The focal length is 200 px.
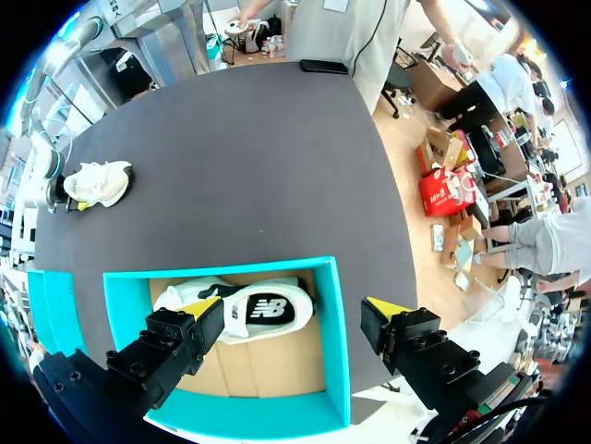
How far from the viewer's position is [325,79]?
487mm

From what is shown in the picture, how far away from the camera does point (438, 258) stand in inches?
47.37

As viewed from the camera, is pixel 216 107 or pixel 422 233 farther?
pixel 422 233

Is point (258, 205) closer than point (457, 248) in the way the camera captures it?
Yes

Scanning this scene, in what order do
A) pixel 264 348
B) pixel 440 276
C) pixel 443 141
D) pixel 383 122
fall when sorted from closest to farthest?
pixel 264 348 < pixel 443 141 < pixel 440 276 < pixel 383 122

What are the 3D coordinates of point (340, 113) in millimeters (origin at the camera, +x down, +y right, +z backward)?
(-306, 125, -456)

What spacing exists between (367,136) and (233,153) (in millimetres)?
340

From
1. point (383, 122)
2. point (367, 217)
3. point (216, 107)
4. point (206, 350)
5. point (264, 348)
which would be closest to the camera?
point (206, 350)

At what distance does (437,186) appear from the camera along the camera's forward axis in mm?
1060

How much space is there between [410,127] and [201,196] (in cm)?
189.6

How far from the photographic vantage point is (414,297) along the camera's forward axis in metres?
0.37

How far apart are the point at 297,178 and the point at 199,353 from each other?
14.71 inches

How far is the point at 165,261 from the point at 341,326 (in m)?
0.36

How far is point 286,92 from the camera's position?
1.509 feet

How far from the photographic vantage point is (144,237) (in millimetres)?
352

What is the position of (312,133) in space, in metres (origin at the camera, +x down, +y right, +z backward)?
(-0.223, 0.045, -0.433)

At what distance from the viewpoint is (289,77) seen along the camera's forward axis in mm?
478

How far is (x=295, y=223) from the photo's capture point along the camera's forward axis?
0.38 meters

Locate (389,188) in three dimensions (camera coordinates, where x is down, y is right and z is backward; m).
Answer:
(-0.090, 0.225, -0.418)

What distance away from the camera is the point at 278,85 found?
0.47 metres

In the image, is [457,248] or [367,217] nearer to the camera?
[367,217]

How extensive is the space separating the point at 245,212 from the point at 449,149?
4.845 feet

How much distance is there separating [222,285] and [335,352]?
21.1 cm
